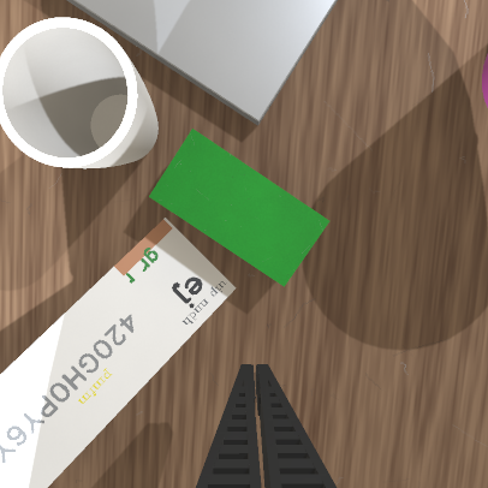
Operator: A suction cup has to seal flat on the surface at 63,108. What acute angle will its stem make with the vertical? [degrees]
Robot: 84
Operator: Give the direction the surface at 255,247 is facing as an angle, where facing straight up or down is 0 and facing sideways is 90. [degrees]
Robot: 0
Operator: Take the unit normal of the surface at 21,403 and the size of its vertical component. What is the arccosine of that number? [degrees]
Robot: 19
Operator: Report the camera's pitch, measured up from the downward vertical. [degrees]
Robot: 6
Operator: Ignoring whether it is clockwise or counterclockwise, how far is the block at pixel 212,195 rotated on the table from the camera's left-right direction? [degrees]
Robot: 34
